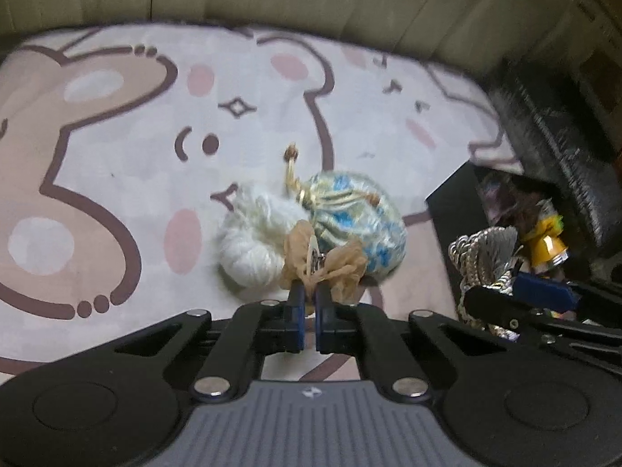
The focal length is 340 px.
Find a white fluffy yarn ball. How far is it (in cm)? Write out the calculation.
Position in the image: (250, 242)
Endpoints: (237, 283), (276, 196)
Apparent size = sqrt((276 - 237)**2 + (283 - 196)**2) = 95 px
Real size ~ 6.3 cm
Distance = focal length * real size / apparent size = 340 * 6.3 / 95 = 22.5 cm
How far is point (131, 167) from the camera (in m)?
0.245
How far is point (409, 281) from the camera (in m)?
0.279
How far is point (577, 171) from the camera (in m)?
0.384
